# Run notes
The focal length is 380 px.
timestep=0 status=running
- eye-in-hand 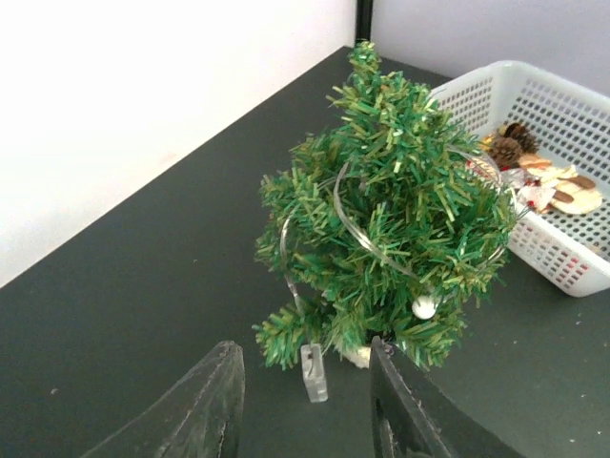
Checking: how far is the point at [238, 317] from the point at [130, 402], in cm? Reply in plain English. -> The distance from the point at [238, 317] to the point at [130, 402] is 14.4 centimetres.
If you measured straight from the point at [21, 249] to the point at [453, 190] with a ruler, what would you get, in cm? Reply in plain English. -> A straight line from the point at [21, 249] to the point at [453, 190] would be 55.2 centimetres long.
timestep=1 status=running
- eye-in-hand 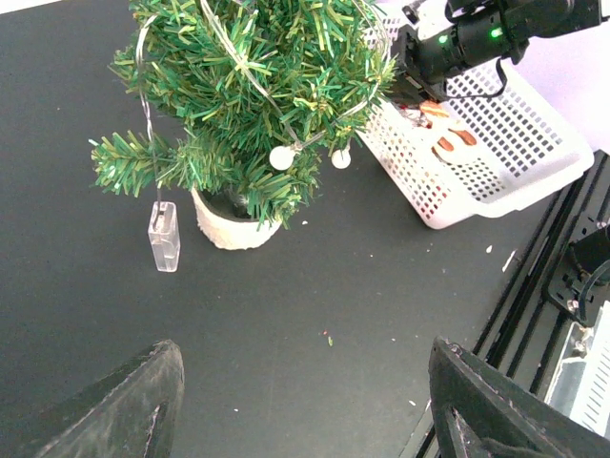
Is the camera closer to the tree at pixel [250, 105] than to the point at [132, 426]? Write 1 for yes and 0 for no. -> 0
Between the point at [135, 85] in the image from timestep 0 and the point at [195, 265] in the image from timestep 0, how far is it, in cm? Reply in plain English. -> A straight line from the point at [195, 265] in the image from timestep 0 to the point at [135, 85] in the image from timestep 0 would be 26.7 centimetres long.
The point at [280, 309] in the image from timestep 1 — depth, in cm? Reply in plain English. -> The distance from the camera to the point at [280, 309] in the image from timestep 1 is 37.8 centimetres.
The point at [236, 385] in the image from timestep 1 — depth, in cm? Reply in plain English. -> The camera is separated from the point at [236, 385] in the image from timestep 1 by 33.1 centimetres.
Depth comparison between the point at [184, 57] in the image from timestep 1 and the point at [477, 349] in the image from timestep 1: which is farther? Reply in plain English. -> Between the point at [184, 57] in the image from timestep 1 and the point at [477, 349] in the image from timestep 1, the object deeper in the scene is the point at [477, 349] in the image from timestep 1.
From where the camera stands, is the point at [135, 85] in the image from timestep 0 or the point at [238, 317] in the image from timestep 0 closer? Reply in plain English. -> Looking at the point at [135, 85] in the image from timestep 0 and the point at [238, 317] in the image from timestep 0, what sits nearer the lens is the point at [238, 317] in the image from timestep 0.
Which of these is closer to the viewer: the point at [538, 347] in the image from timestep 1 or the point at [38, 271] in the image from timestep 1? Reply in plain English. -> Looking at the point at [538, 347] in the image from timestep 1 and the point at [38, 271] in the image from timestep 1, what sits nearer the lens is the point at [38, 271] in the image from timestep 1.
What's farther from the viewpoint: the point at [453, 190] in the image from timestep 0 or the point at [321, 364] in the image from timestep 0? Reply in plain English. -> Comparing the point at [453, 190] in the image from timestep 0 with the point at [321, 364] in the image from timestep 0, the object at greater depth is the point at [321, 364] in the image from timestep 0.
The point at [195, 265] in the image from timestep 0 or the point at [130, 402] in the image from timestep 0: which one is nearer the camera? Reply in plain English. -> Between the point at [195, 265] in the image from timestep 0 and the point at [130, 402] in the image from timestep 0, the one that comes first in depth is the point at [130, 402] in the image from timestep 0.
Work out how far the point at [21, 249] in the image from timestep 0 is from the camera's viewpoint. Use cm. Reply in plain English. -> The scene depth at the point at [21, 249] in the image from timestep 0 is 50.0 centimetres.
